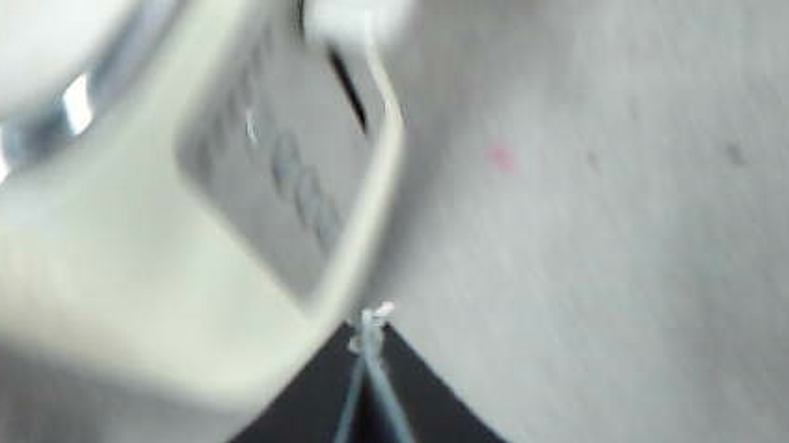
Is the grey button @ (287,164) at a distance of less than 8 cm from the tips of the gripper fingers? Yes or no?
No.
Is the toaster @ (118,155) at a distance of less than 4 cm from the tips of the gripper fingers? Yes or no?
No.
